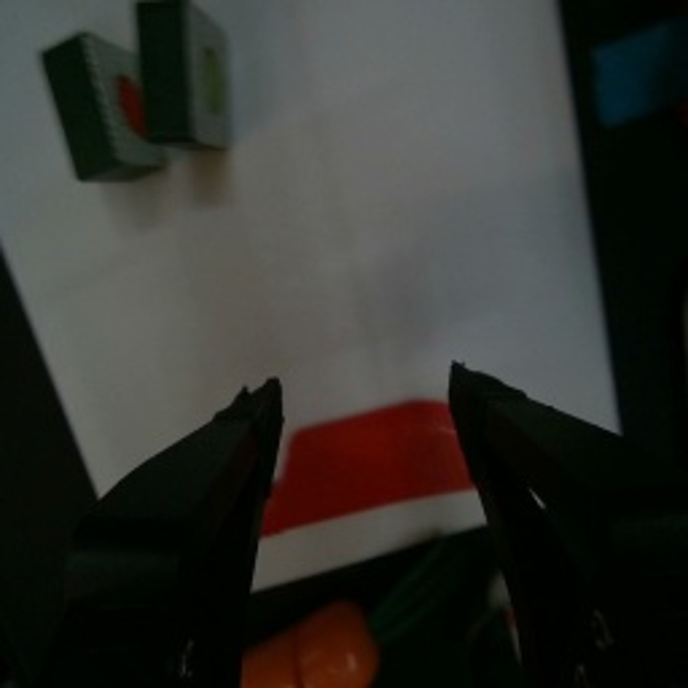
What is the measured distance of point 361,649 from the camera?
0.215 metres

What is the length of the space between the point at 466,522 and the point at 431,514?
18 mm

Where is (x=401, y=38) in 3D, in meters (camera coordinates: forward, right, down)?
(0.176, 0.024, -0.096)

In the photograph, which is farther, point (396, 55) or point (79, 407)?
point (79, 407)

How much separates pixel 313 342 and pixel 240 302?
3.8cm

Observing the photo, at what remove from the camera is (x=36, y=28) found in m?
0.193

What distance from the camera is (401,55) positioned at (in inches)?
6.95

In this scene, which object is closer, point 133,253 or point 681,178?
point 681,178

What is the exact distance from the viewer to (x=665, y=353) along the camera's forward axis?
0.189m

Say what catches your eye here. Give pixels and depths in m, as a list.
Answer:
- cut sushi roll (151, 95): 0.154 m
- white board (374, 245): 0.191 m

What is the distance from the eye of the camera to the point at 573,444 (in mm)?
89

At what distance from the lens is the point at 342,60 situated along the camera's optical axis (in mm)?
180

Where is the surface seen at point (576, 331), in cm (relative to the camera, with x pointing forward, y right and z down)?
(19.0, 10.6, -0.5)

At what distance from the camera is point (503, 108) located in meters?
0.175

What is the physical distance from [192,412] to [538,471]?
0.573 ft

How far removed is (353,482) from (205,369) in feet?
0.282

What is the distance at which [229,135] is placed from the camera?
18.9 cm

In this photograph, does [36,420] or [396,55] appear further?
[36,420]
